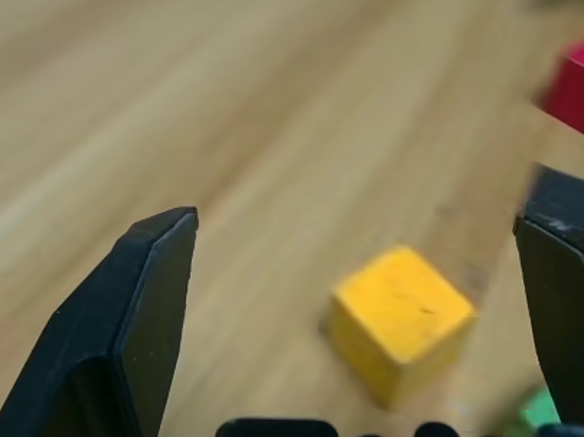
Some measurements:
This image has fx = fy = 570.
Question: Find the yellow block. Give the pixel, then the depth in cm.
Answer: (398, 322), 20.2 centimeters

